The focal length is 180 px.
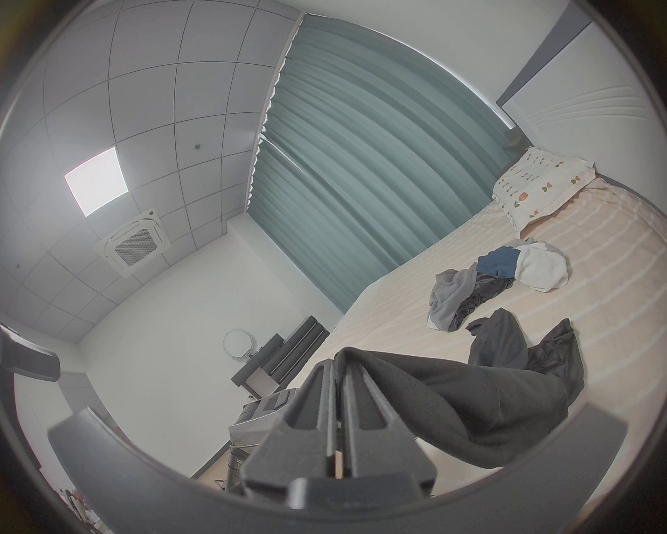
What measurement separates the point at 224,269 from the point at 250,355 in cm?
163.9

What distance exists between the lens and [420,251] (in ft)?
5.870

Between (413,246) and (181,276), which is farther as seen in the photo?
(181,276)

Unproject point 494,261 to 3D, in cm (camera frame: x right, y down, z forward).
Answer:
(51.7, -1.9, 45.5)

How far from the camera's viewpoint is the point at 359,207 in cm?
193.6

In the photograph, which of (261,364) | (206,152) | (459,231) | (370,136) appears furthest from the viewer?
(261,364)

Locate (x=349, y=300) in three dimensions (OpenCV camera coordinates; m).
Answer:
(0.275, 0.552, 2.990)

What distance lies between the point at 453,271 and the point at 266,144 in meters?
2.679

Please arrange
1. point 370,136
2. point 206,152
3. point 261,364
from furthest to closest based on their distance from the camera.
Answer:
point 261,364 > point 206,152 > point 370,136

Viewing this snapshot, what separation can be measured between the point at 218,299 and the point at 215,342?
762 millimetres

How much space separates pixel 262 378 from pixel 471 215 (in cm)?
350.4

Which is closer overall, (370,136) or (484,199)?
(484,199)

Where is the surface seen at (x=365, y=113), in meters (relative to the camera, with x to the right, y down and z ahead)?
(0.296, -1.391, 1.307)

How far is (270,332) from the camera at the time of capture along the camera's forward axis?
295.9 centimetres

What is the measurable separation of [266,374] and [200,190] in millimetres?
2991

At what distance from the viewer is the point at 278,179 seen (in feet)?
7.850

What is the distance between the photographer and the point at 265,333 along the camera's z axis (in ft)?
9.579

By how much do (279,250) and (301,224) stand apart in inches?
35.52

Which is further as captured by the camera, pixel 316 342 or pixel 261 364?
pixel 316 342

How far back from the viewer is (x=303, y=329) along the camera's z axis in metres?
2.913

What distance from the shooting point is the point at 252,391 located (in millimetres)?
2360

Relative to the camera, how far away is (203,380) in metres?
2.199

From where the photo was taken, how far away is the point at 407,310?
0.891 meters
